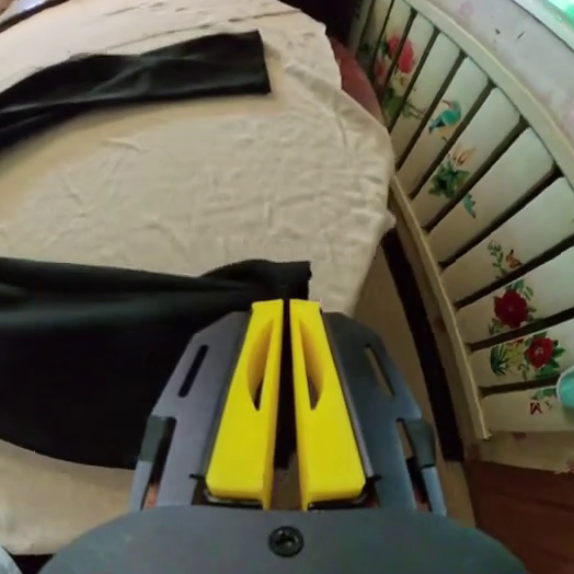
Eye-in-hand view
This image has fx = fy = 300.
Need depth of pixel (248,46) from the camera. (Unit: mm)
437
camera to pixel (356,47) distance pls
(Unit: mm)
1039
From where the camera stands, is pixel (486,262) or pixel (437,284) closer?
pixel (486,262)
i need the depth for pixel (140,173)
(Unit: mm)
340
Judging from the image, how far is pixel (342,541) from pixel (530,461) (mm)?
998
With pixel (342,541) as zero, what's the depth of pixel (530,461) (mm)?
573
Pixel (356,47) from pixel (486,262), distance (mm)?
1011
